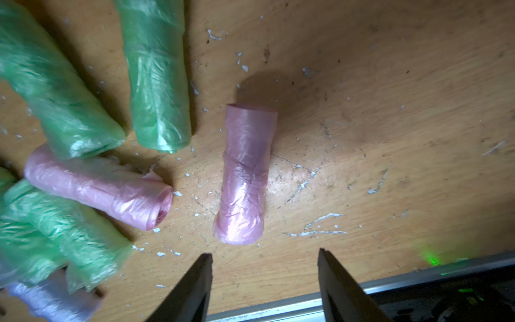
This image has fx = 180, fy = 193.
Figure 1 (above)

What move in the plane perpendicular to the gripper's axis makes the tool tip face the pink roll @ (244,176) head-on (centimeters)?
left 1.3cm and up 2.1cm
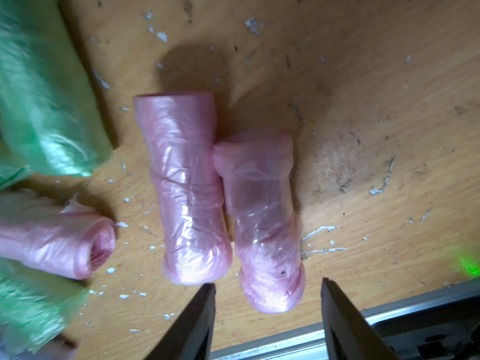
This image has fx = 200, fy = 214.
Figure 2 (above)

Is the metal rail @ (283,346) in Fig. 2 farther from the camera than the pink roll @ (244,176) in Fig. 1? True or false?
true
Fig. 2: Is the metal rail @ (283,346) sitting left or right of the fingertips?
right
